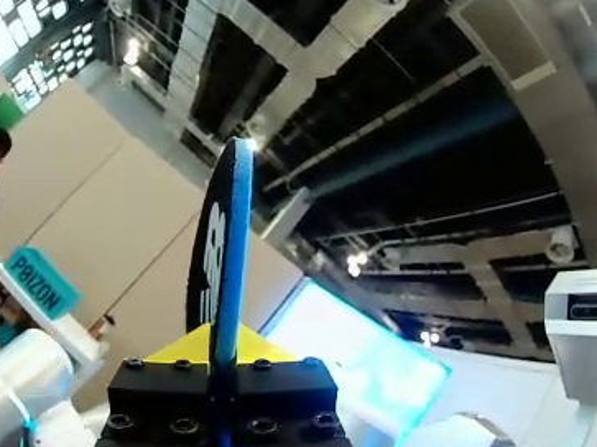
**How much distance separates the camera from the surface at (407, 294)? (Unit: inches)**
262.5

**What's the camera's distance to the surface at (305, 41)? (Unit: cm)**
377.6

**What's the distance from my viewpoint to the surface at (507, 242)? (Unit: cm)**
431.1

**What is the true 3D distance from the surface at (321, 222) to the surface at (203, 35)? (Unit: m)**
3.917

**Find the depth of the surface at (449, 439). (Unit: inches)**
19.1

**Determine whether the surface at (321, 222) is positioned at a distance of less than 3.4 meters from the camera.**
No.

